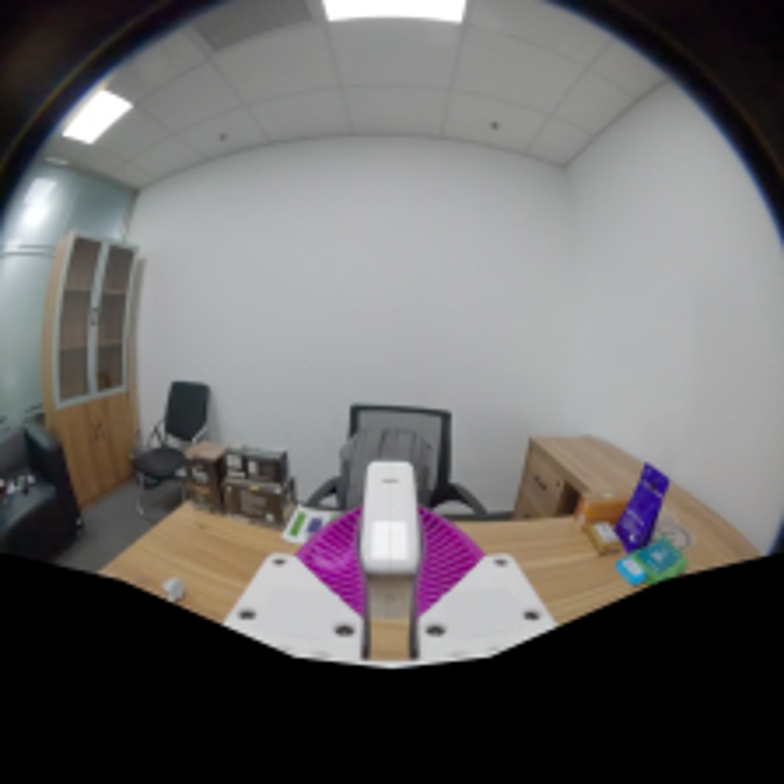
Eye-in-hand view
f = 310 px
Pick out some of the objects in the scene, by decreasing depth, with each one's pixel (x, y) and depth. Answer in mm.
black office chair: [187, 400], 1637 mm
black office chair: [432, 425], 1222 mm
wooden cabinet: [547, 488], 1112 mm
gray backpack: [369, 446], 1099 mm
orange box: [607, 509], 577 mm
cardboard box: [243, 498], 560 mm
cardboard box: [239, 463], 555 mm
cardboard box: [204, 463], 551 mm
small white object: [173, 589], 291 mm

